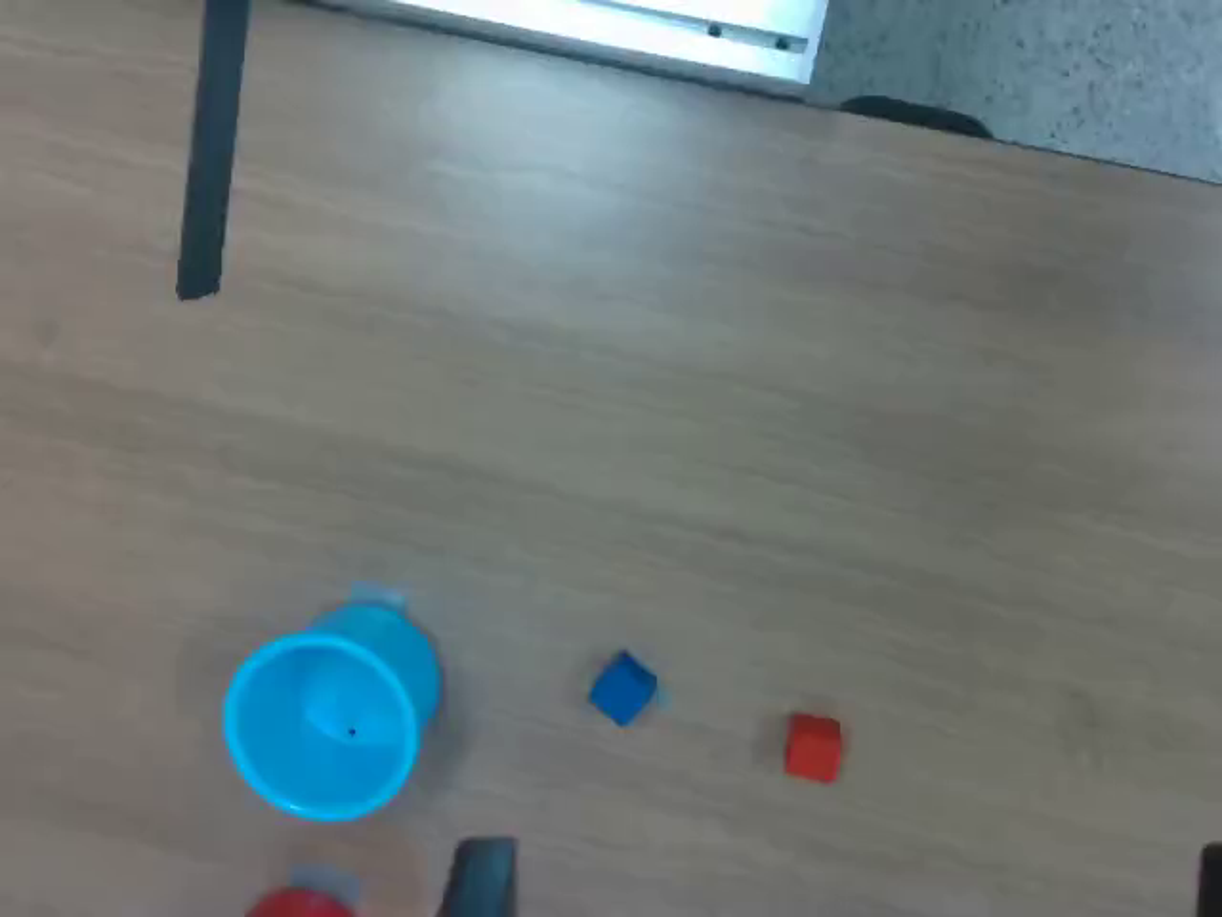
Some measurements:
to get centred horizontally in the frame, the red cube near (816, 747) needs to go left.
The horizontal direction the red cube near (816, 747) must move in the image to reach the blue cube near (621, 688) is left.
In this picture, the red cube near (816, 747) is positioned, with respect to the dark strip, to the right.
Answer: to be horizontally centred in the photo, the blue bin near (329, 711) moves right.
